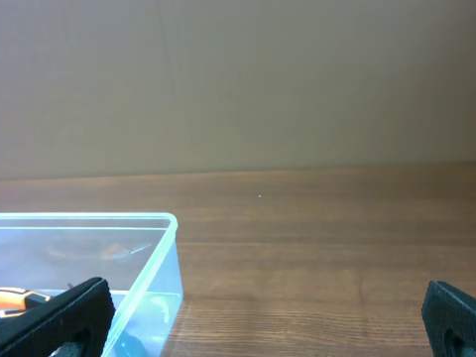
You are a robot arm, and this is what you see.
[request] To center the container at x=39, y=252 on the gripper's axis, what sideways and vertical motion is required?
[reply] 25.0 centimeters left; 14.6 centimeters down.
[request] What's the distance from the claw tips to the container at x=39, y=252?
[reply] Around 35.6 centimeters.
